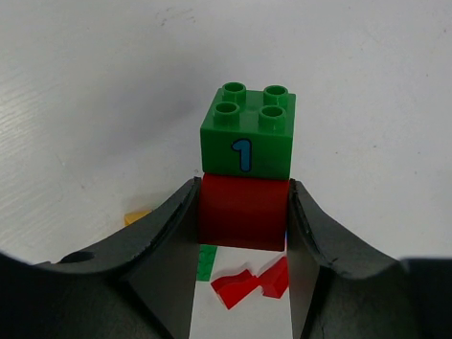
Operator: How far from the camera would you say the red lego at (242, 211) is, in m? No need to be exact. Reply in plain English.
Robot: The estimated depth of the red lego at (242, 211) from the camera is 0.13 m.
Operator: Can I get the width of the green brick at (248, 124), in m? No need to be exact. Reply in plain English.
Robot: A gripper closing on the green brick at (248, 124) needs an opening of about 0.03 m.
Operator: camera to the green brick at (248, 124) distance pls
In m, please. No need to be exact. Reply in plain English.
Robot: The green brick at (248, 124) appears at a camera distance of 0.13 m.
